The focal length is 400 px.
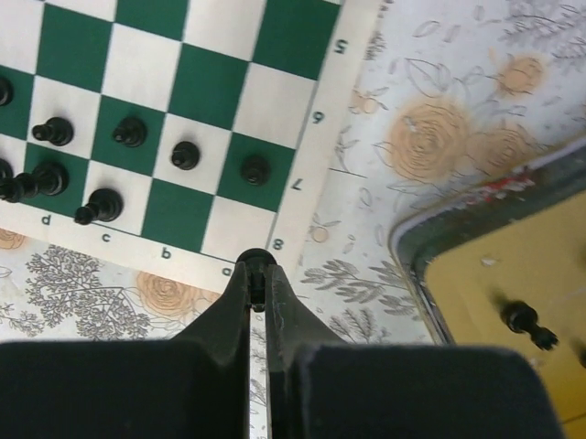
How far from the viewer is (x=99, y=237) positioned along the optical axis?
22.8cm

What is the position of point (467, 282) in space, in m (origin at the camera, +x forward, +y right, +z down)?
(0.239, 0.102, 0.037)

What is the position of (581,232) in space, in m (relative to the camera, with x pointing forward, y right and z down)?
(0.234, 0.162, 0.008)

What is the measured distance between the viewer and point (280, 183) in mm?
223

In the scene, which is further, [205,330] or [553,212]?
[553,212]

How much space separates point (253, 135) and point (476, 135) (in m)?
0.121

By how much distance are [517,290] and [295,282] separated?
0.131 metres

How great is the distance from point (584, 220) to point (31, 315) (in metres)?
0.337

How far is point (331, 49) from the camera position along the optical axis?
0.206m

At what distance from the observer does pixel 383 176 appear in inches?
8.88

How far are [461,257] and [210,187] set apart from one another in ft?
0.493

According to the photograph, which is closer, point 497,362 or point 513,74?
point 497,362

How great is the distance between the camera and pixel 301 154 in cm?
21.9

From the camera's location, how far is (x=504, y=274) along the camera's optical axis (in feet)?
0.785

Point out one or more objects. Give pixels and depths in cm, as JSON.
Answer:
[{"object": "board", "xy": [146, 55], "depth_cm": 20.4}]

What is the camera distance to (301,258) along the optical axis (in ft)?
0.776

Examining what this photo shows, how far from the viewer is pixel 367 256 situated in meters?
0.237
